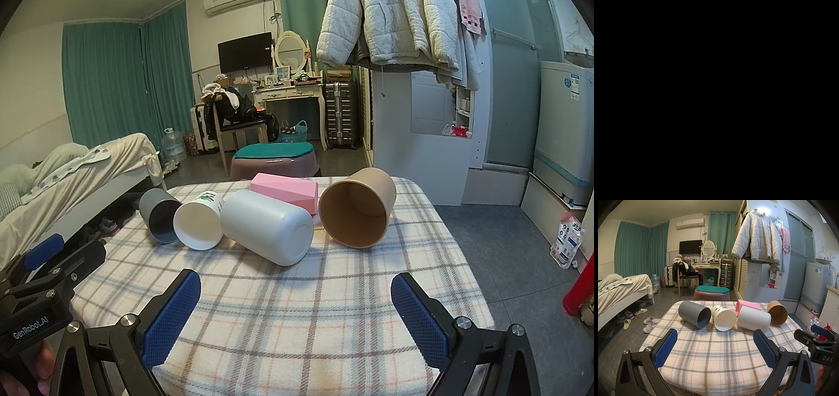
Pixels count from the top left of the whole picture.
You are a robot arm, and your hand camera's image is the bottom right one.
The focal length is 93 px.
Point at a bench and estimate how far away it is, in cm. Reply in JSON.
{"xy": [712, 358], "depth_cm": 19.0}
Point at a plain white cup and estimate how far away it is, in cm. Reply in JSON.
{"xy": [754, 320], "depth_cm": 25.3}
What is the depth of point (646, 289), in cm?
128.2
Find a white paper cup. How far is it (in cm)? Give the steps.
Location: (724, 317)
Edge pixels: (713, 320), (735, 314)
Apparent size = √((735 - 713)² + (320 - 314)²) = 23 px
Physical size ≈ 6.9 cm
Distance = focal length × physical size / apparent size = 93 × 6.9 / 23 = 27.9 cm
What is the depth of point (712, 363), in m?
0.176
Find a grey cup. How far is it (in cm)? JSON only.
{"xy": [694, 314], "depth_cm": 26.7}
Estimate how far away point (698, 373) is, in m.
0.150
